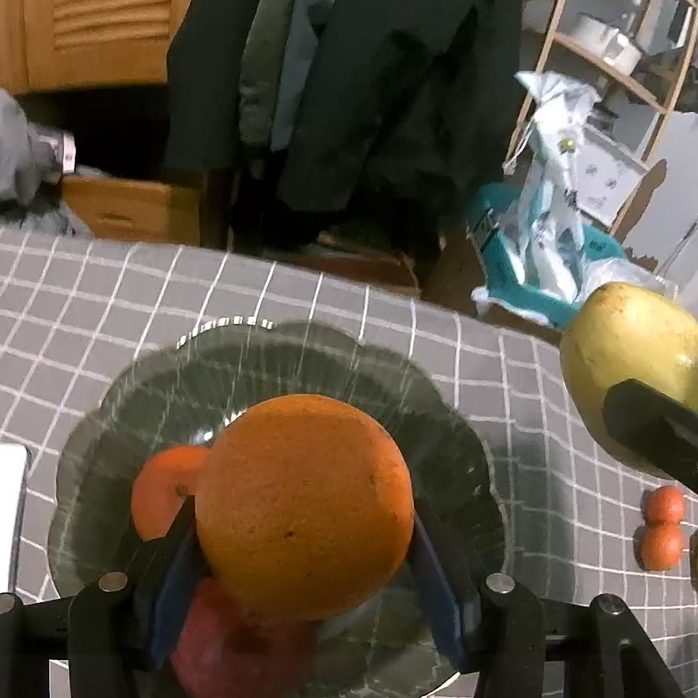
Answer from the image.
Ranking the objects by how close they appear to the image's bottom edge, closest first, does the red apple rank above the sharp-looking orange seen at x=305, y=487? Yes
To group a napkin with the red apple, which side of the photo, left or right, should it be placed on? Left
Would the camera flash's light be weaker by the time it reached the sharp-looking orange seen at x=305, y=487 than at the red apple? No
